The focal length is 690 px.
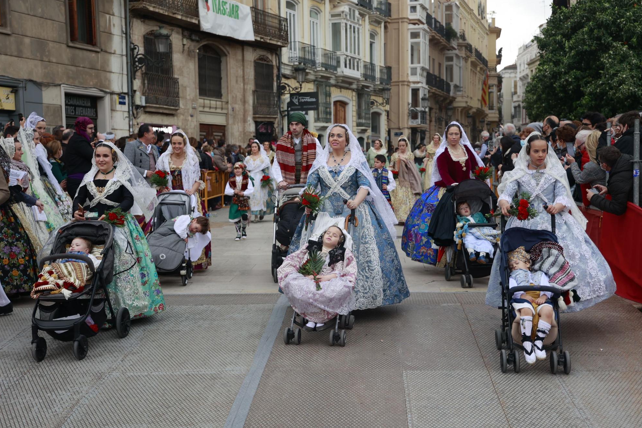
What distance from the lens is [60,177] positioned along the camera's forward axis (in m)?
9.82

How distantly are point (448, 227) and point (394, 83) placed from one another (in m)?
37.6

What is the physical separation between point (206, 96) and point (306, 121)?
15.6 metres

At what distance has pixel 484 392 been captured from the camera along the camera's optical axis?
189 inches

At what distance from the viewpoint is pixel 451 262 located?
28.0ft

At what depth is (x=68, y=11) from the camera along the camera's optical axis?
16790 millimetres

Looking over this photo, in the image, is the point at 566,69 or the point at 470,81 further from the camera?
the point at 470,81

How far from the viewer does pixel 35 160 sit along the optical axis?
805cm

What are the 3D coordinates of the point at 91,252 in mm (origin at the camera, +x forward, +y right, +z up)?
(6137, -2028, -336)

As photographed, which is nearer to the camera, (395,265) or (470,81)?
(395,265)

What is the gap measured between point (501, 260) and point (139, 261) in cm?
329

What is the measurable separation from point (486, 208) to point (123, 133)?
43.9 feet

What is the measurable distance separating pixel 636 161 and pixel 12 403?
227 inches

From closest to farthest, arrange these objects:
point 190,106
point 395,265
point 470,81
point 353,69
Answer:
point 395,265
point 190,106
point 353,69
point 470,81

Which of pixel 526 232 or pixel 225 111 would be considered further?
pixel 225 111

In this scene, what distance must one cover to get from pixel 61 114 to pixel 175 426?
45.2 feet

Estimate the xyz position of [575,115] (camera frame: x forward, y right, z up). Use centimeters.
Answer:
(2550, 934, 362)

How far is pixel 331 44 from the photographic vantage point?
33.8 m

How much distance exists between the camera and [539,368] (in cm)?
520

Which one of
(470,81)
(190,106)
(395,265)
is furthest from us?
(470,81)

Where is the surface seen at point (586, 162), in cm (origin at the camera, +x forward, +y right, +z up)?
(844, 323, 62)

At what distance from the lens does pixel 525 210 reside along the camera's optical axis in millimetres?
5734

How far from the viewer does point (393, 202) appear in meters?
15.0
